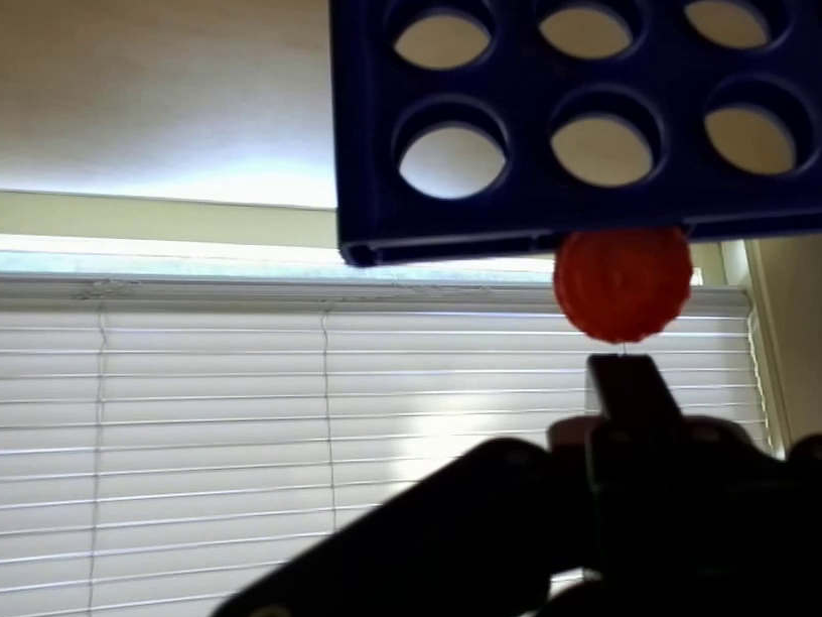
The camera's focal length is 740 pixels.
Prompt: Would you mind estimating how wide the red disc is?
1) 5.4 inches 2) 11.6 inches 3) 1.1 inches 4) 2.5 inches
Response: 3)

